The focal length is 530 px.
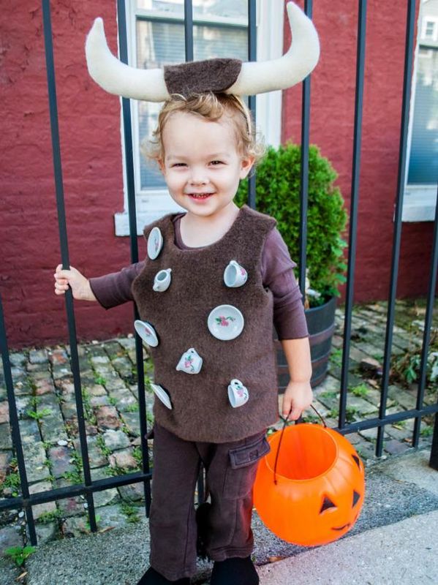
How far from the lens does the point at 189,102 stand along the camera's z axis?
1353mm

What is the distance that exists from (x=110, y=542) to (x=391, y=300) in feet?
4.69

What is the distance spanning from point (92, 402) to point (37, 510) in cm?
109

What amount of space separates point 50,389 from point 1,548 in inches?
64.7

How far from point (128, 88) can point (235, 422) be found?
3.16ft

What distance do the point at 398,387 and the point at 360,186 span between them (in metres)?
2.35

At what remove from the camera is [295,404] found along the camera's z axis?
1.64 metres

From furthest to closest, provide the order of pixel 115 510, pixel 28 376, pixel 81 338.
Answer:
pixel 81 338
pixel 28 376
pixel 115 510

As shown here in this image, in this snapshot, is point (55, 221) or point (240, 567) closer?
point (240, 567)

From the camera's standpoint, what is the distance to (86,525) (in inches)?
87.6

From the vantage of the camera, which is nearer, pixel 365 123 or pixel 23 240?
pixel 23 240

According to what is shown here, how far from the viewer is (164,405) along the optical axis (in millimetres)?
1609

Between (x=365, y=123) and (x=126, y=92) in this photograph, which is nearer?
(x=126, y=92)

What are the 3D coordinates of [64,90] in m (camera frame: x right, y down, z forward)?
(-1.18, -1.54, 4.02)

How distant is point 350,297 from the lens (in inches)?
81.9

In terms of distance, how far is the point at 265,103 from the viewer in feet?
15.6

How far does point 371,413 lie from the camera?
3256 mm

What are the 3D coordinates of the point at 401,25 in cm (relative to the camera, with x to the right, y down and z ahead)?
(168, -245, 484)

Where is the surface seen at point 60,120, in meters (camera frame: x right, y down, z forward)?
(-1.25, -1.35, 4.14)

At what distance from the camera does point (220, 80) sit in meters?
1.36

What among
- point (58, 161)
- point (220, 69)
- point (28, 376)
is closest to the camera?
point (220, 69)

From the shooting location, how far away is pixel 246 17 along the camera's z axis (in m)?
4.53

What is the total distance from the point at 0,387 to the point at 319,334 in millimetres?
2189
